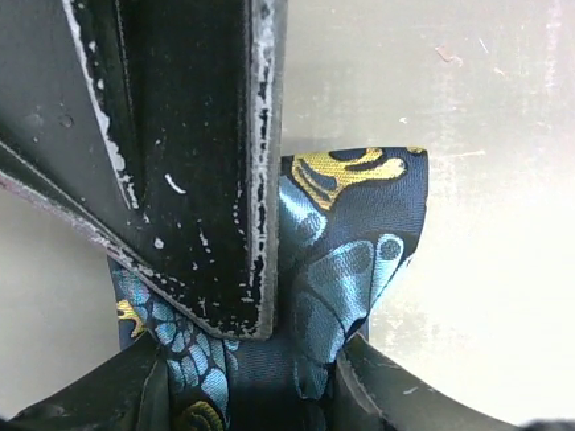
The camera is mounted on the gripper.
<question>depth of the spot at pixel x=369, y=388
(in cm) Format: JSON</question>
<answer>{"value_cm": 8.5}</answer>
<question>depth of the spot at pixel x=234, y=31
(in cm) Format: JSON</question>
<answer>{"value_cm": 7.2}</answer>
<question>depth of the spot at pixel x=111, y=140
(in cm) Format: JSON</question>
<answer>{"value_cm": 8.2}</answer>
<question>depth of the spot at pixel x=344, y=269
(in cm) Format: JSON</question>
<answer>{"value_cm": 10.9}</answer>
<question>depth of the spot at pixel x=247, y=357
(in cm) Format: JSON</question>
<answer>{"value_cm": 11.4}</answer>
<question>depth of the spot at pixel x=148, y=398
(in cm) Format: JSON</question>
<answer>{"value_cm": 8.1}</answer>
